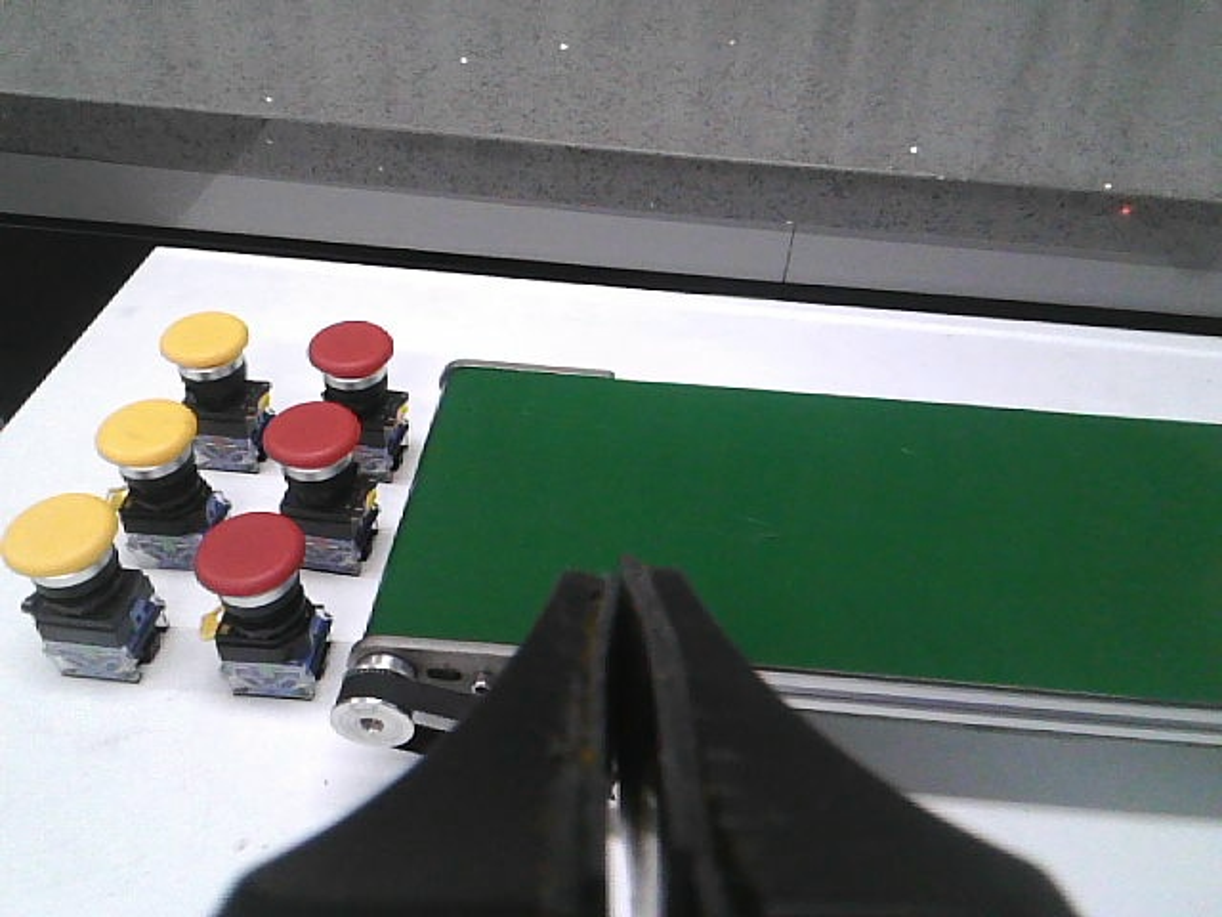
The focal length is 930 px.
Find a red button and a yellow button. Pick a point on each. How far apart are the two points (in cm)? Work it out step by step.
Red button: pixel (252, 553), depth ≈ 33.9 cm
Yellow button: pixel (62, 535), depth ≈ 33.9 cm
Gap in the image plane ≈ 6.8 cm
Depth gap = 33.9 - 33.9 = 0.0 cm
Straight-line distance = √(gap in the image plane² + depth gap²) = √(6.8² + 0.0²) = 6.8 cm
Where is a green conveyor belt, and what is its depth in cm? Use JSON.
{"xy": [867, 535], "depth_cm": 36.5}
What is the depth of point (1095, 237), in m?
0.556
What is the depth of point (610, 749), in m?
0.096
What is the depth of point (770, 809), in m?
0.064
